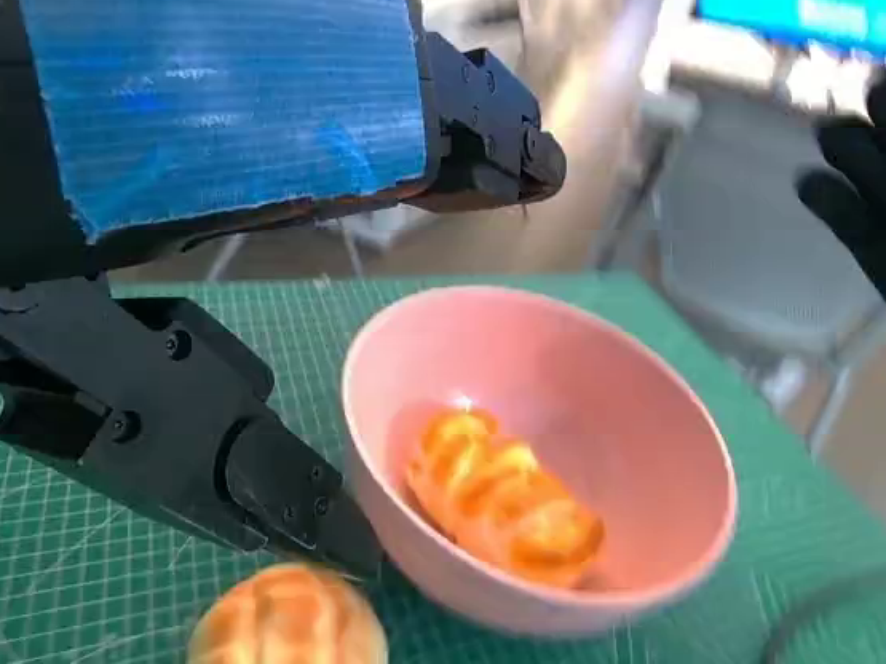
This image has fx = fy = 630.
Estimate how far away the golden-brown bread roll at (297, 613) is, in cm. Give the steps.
Physical span: about 6.9 cm
Edges: (206, 613), (374, 613)
Apparent span = 374 - 206 = 168 px
Depth = focal length * physical span / apparent span = 630 * 6.9 / 168 = 25.9 cm
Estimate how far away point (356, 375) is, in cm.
31.0
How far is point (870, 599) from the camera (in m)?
0.372
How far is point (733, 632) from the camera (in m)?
0.334
